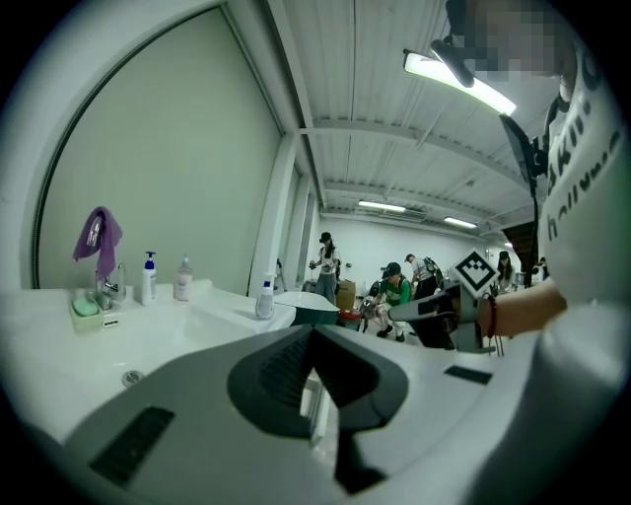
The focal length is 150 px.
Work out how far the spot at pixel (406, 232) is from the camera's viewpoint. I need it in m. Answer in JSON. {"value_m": 3.9}
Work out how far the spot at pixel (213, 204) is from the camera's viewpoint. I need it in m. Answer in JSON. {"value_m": 0.9}
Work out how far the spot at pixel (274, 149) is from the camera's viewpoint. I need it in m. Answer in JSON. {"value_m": 1.5}
